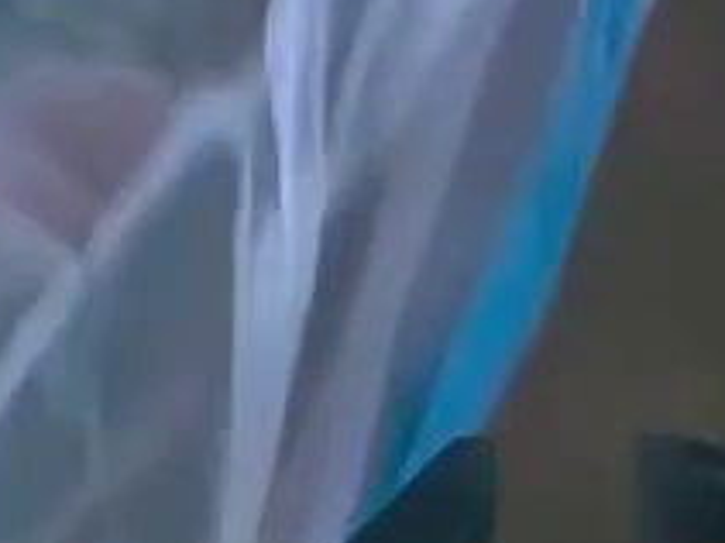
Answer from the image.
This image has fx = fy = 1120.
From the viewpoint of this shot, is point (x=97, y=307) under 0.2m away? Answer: yes
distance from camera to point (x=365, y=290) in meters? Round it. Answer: 0.14
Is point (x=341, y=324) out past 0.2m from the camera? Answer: no
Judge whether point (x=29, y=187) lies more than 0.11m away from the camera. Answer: yes
